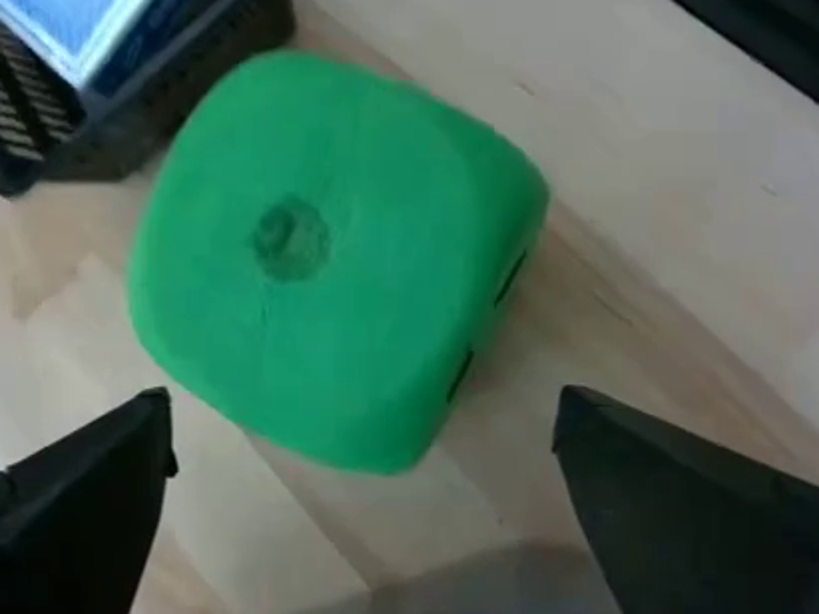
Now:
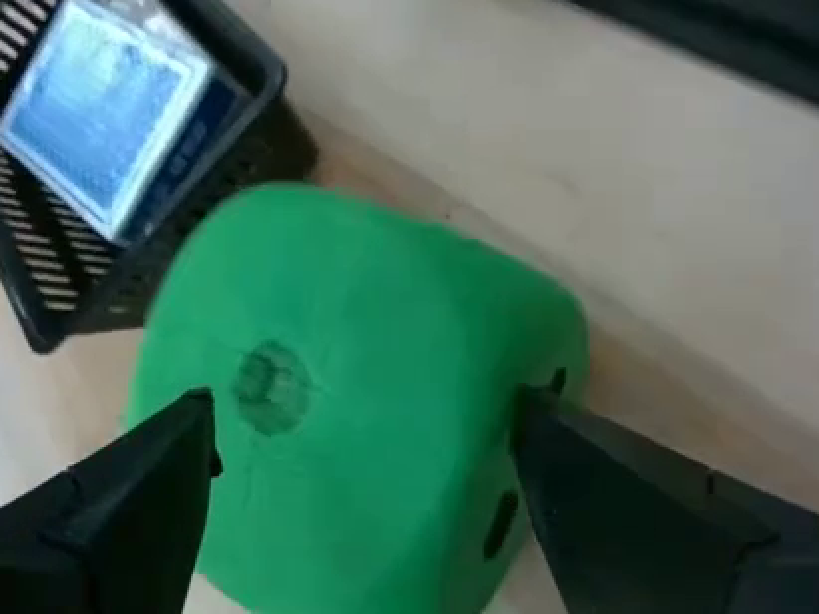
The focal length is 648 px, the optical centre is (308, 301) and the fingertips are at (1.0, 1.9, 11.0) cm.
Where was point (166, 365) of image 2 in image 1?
[181, 213]
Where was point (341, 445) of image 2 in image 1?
[356, 293]
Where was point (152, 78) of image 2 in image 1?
out of view
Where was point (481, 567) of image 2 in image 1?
[442, 407]
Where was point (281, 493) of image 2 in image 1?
[296, 333]
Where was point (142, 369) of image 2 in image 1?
[153, 216]
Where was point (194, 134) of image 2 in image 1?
out of view
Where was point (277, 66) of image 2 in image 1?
out of view
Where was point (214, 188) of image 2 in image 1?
[203, 46]
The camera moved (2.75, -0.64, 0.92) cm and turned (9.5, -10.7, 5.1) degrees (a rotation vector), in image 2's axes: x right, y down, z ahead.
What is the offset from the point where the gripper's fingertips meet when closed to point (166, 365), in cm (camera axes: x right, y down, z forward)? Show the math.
Same point in image 1: (181, 213)
Lens distortion: small
With the camera's turn undone = (181, 213) rotated by (-9.5, 10.7, -5.1) degrees = (302, 328)
Disparity in x = 302 - 166 = 136 px
Pixels from centre = 302 - 308 = -6 px
Depth = (focal length * move right - pixels from centre * move ahead) / disparity = (648 * 2.75 - (-6) * 0.92) / 136 = (1782 - (-5.52)) / 136 = 1787.52 / 136 = 13.1 cm
Right of the camera = (x - centre x) * depth / focal length = (166 - 308) * 13.1 / 648 = -2.9 cm
Down from the camera = (y - centre y) * depth / focal length = (365 - 301) * 13.1 / 648 = 1.3 cm
Offset = (right, down, depth) - fingertips = (-2.9, 1.3, 13.1) - (1.0, 1.9, 11.0) = (-3.9, -0.6, 2.1) cm
Between the fingers? no
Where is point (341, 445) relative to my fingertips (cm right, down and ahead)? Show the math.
Same point in image 1: (356, 293)
Lens distortion: small
With the camera's turn undone = (356, 293) rotated by (-9.5, 10.7, -5.1) degrees = (486, 393)
Disparity in x = 486 - 341 = 145 px
Pixels from centre = 486 - 308 = 178 px
Depth = (focal length * move right - pixels from centre * move ahead) / disparity = (648 * 2.75 - 178 * 0.92) / 145 = (1782 - 163.76) / 145 = 1618.24 / 145 = 11.2 cm
Right of the camera = (x - centre x) * depth / focal length = (341 - 308) * 11.2 / 648 = 0.6 cm
Down from the camera = (y - centre y) * depth / focal length = (445 - 301) * 11.2 / 648 = 2.5 cm
Offset = (right, down, depth) - fingertips = (0.6, 2.5, 11.2) - (1.0, 1.9, 11.0) = (-0.4, 0.6, 0.2) cm
Between the fingers? yes
